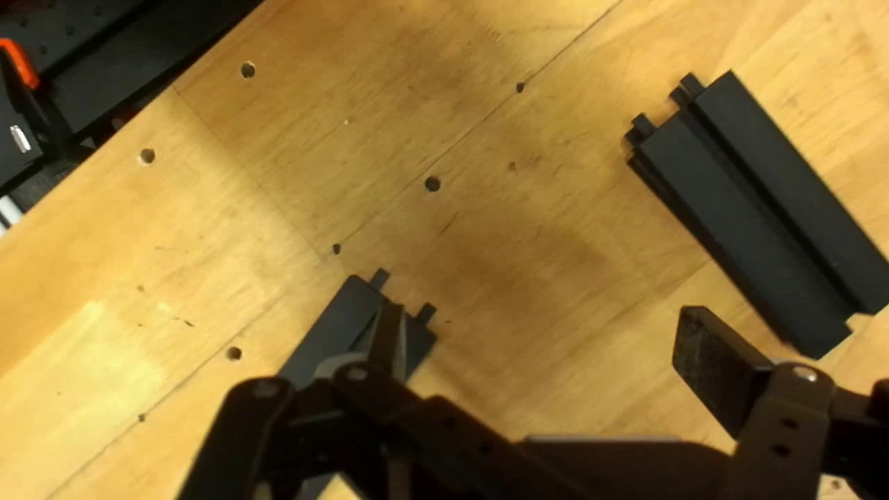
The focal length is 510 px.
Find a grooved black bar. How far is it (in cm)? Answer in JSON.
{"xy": [717, 162], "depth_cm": 28.6}
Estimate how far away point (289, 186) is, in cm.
31.1
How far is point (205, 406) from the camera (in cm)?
31.5
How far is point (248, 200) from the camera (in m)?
0.312
